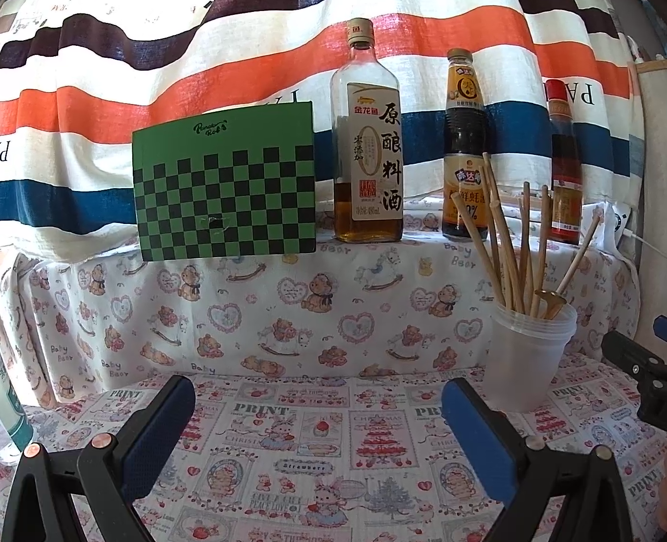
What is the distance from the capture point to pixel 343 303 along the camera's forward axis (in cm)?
28.5

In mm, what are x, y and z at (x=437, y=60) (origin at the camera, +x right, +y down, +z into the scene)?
(135, -271, 287)

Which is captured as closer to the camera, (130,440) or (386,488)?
(130,440)

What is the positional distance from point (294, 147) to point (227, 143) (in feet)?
0.188

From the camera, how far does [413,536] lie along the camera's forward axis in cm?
12.1

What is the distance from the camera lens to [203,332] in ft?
0.930

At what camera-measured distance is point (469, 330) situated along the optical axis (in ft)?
0.998

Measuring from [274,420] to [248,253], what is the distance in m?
0.154

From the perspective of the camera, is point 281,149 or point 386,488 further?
point 281,149

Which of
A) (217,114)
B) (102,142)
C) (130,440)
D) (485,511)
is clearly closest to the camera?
(130,440)

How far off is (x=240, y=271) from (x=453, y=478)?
0.858 feet

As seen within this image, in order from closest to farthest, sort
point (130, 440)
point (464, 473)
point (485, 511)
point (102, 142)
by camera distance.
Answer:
point (130, 440) → point (485, 511) → point (464, 473) → point (102, 142)

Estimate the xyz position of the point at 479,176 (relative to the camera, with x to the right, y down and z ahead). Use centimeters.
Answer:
(16.7, -11.0, 29.3)

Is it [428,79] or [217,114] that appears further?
[428,79]

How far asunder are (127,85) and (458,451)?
562mm

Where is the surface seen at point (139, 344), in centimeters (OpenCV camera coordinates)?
(-22.9, 8.3, 28.3)

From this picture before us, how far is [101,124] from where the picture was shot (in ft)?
0.829

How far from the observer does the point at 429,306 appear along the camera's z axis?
295mm

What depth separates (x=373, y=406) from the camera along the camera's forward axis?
0.853 feet

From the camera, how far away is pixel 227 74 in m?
0.284

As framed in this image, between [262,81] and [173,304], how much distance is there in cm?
29.7

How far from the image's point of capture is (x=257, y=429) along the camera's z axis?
0.226 meters

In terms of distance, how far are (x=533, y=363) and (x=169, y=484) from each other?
1.047 ft
